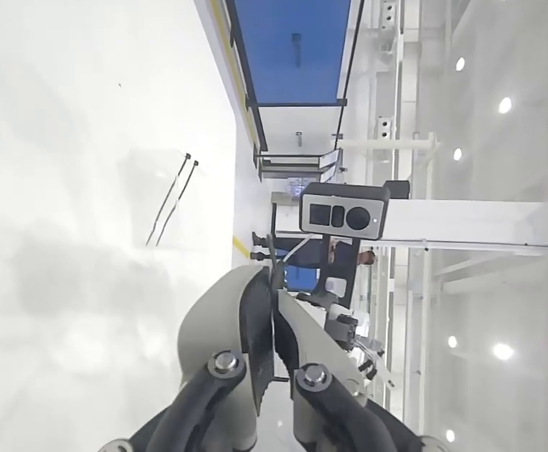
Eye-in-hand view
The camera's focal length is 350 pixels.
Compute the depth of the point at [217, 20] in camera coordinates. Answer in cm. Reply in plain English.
The point at [217, 20] has a depth from the camera of 239.4cm.
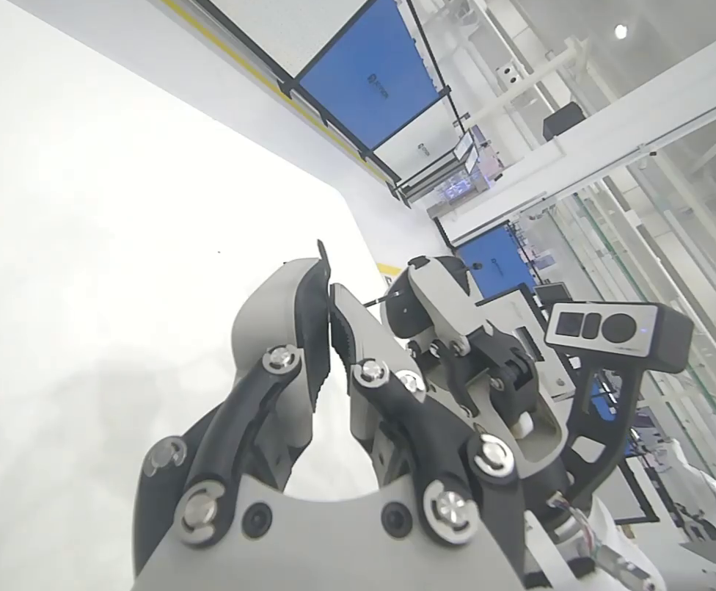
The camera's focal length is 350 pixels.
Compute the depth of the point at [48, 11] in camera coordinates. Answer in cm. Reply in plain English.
The point at [48, 11] has a depth from the camera of 99.1cm.
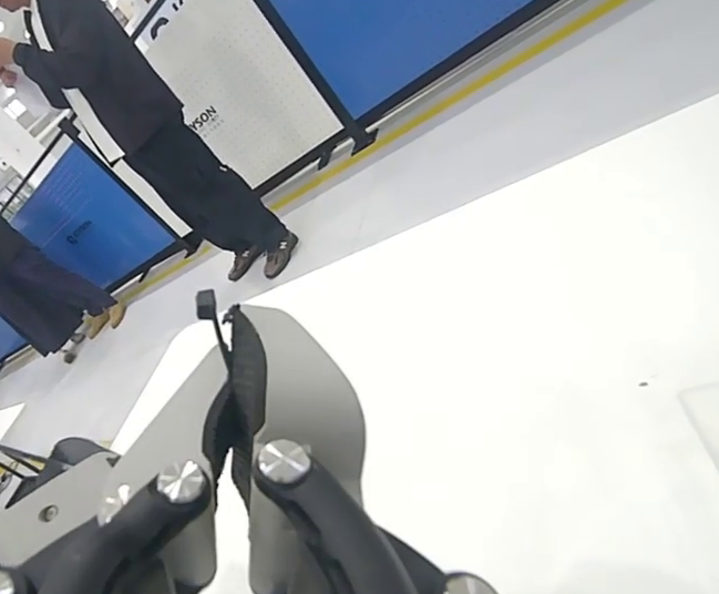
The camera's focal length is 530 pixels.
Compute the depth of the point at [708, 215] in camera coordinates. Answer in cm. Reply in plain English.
The point at [708, 215] has a depth from the camera of 33.3cm.
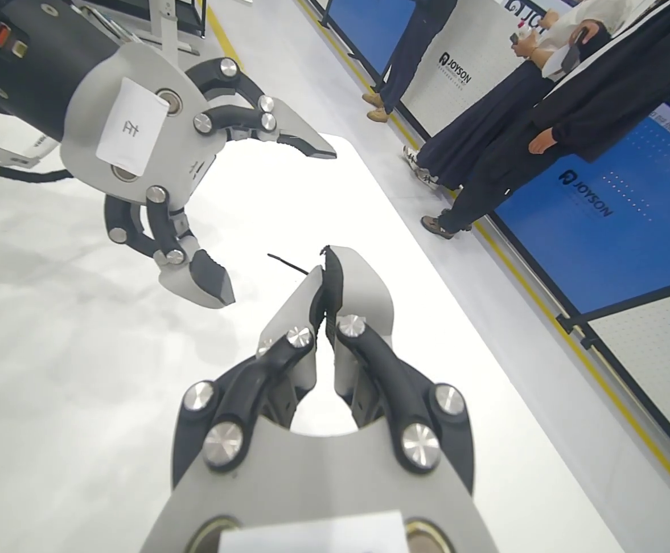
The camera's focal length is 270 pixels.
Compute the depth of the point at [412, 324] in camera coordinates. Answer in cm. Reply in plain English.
The point at [412, 324] has a depth from the camera of 41.1cm.
